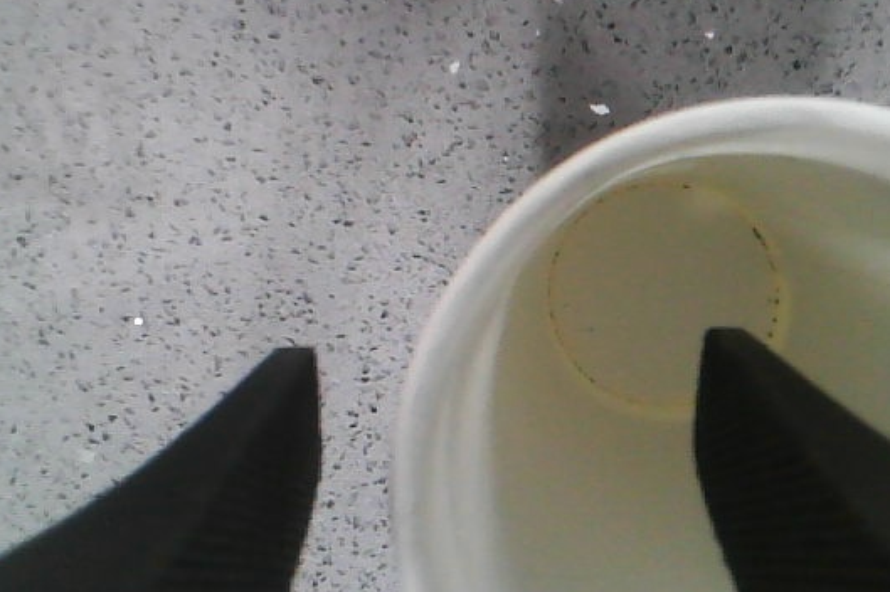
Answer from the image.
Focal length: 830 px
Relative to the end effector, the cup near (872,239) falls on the right.
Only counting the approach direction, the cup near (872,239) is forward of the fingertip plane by 0.030 meters.
